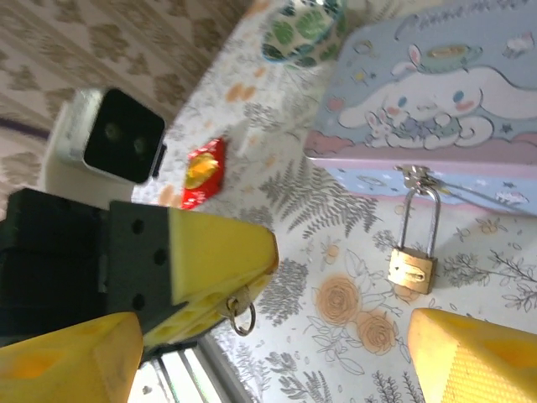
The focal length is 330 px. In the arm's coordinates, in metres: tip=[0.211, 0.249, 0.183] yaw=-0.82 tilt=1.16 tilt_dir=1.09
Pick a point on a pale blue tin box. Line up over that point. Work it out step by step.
Pale blue tin box: pixel (436, 93)
Spot straight below the gripper: (441, 376)
Offset right in the picture ≈ 0.062 m
Offset up in the picture ≈ 0.147 m
Picture right, in the arm's axes = (cos(yaw), sin(yaw)) = (cos(-0.82), sin(-0.82)) = (0.682, -0.731)
Picture up, in the arm's axes = (-sin(yaw), cos(yaw)) = (0.731, 0.682)
Move = offset right * picture right + offset up * picture up = 0.062 * (0.682, -0.731) + 0.147 * (0.731, 0.682) = (0.150, 0.055) m
Target = tip + move = (0.211, 0.249) + (0.150, 0.055) = (0.361, 0.304) m
Distance to move = sqrt(0.150^2 + 0.055^2) = 0.160 m
Already lined up (within 0.02 m)? 0.160 >= 0.02, so no
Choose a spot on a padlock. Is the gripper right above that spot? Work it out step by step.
Padlock: pixel (411, 270)
Spot straight below the gripper: (441, 376)
Offset right in the picture ≈ 0.004 m
Offset up in the picture ≈ 0.063 m
Picture right, in the arm's axes = (cos(yaw), sin(yaw)) = (cos(-0.82), sin(-0.82)) = (0.682, -0.731)
Picture up, in the arm's axes = (-sin(yaw), cos(yaw)) = (0.731, 0.682)
Move = offset right * picture right + offset up * picture up = 0.004 * (0.682, -0.731) + 0.063 * (0.731, 0.682) = (0.049, 0.040) m
Target = tip + move = (0.211, 0.249) + (0.049, 0.040) = (0.260, 0.289) m
Distance to move = sqrt(0.049^2 + 0.040^2) = 0.063 m
Lined up (within 0.02 m)? 0.063 >= 0.02, so no
